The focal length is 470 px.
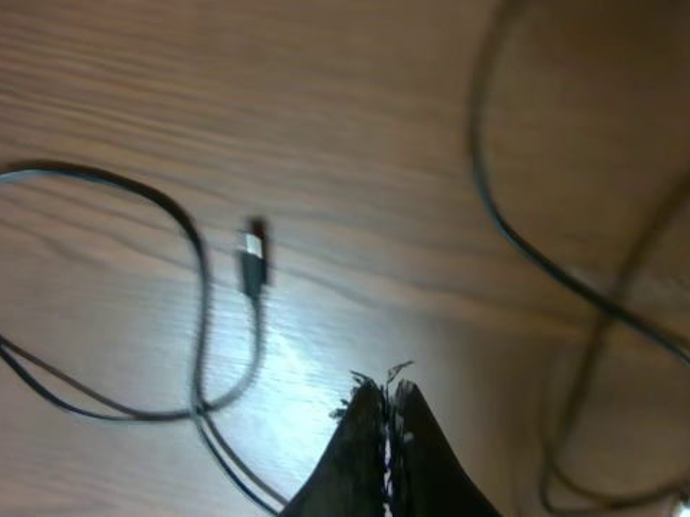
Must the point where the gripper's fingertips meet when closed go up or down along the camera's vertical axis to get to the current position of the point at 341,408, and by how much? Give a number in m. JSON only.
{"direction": "down", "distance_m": 0.063}

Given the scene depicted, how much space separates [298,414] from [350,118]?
0.19 metres

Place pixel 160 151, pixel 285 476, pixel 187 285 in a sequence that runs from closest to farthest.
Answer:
pixel 160 151, pixel 187 285, pixel 285 476

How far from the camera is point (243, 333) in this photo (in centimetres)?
29.4

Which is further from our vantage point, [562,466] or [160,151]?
[562,466]

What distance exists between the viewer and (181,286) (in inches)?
11.37

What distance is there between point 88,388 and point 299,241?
0.576ft

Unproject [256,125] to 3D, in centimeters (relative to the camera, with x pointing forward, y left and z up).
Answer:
(25.8, 4.8, 7.3)

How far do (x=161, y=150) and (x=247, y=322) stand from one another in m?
0.11

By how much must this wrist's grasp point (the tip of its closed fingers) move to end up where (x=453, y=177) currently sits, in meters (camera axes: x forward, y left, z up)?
(0.161, -0.054, 0.080)

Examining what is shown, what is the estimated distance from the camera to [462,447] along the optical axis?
0.30m

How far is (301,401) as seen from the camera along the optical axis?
305mm

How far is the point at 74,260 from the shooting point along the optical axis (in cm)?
29.0

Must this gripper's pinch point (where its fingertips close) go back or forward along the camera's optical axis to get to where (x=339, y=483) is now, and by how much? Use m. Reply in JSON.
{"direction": "back", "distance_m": 0.032}

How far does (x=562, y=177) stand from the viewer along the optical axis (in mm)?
250

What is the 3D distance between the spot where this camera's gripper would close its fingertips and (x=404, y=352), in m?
0.20

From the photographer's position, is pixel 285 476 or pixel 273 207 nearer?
pixel 273 207

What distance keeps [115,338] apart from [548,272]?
0.27 meters

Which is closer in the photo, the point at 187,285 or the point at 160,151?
the point at 160,151

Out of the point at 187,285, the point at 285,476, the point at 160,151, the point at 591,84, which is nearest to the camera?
the point at 591,84

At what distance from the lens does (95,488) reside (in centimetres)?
34.0

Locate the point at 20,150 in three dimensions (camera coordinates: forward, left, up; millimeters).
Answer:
(273, 182, 61)

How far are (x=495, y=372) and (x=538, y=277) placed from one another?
6.6 centimetres

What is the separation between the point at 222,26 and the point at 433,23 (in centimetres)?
10.9

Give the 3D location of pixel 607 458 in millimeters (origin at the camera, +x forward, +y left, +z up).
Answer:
(298, -175, -134)

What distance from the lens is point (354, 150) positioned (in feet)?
0.84

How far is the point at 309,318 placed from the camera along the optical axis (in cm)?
28.8
